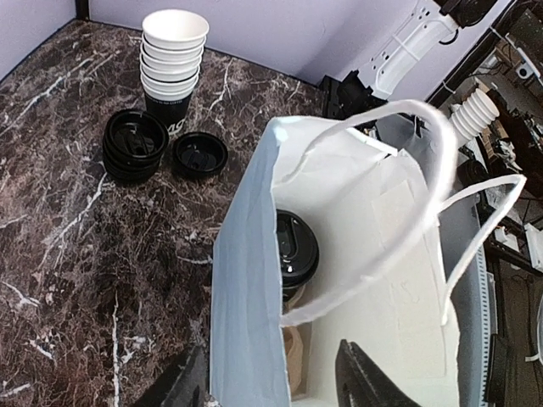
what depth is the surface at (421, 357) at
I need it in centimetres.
It's about 17.0 cm away.
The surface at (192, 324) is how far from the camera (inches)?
Somewhere near 13.6 in.
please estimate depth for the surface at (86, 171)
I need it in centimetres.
It's roughly 39.5 cm from the lens.
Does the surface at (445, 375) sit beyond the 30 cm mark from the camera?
No.
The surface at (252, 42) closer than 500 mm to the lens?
No.
